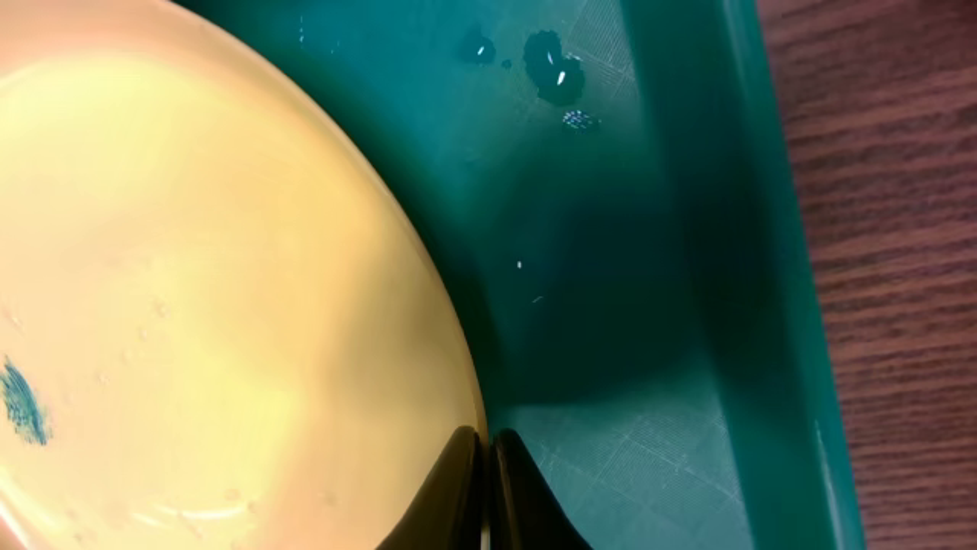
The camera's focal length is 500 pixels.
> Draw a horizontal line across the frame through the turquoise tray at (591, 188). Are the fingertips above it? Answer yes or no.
No.
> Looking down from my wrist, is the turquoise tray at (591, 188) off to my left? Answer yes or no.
no
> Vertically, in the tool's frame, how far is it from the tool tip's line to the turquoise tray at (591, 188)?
In the wrist view, the vertical jog that puts the tool tip in line with the turquoise tray at (591, 188) is 5cm up.
